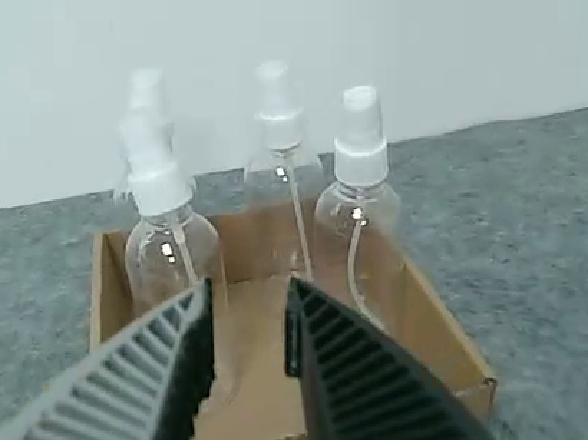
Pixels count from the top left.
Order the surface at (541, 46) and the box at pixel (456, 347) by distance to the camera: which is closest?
The box at pixel (456, 347).

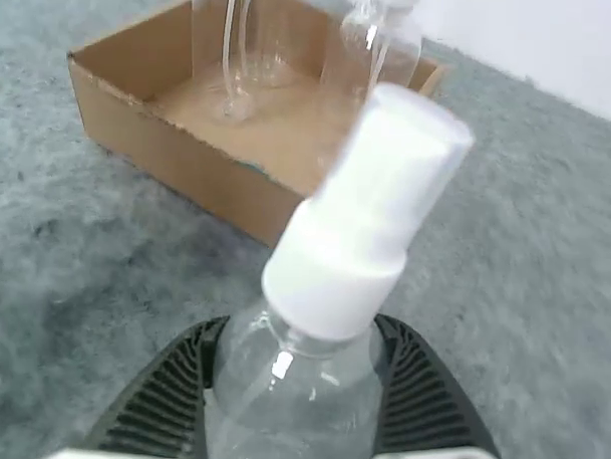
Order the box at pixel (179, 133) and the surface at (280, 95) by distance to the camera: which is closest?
The box at pixel (179, 133).

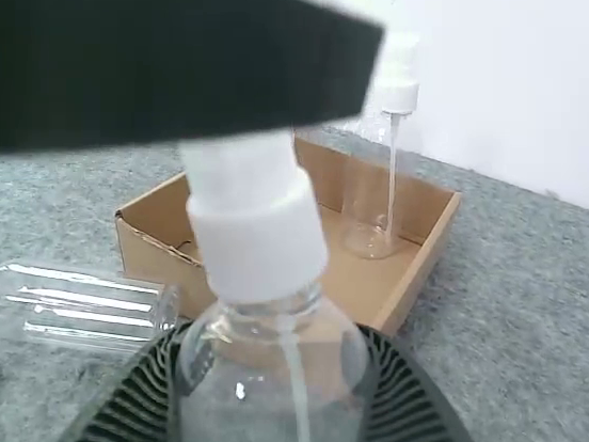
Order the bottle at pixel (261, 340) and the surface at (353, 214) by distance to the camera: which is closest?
The bottle at pixel (261, 340).

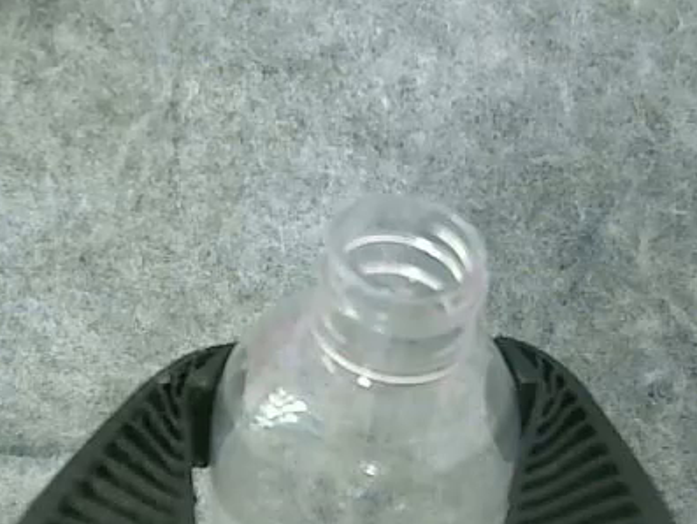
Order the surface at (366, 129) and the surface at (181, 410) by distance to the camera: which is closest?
The surface at (181, 410).

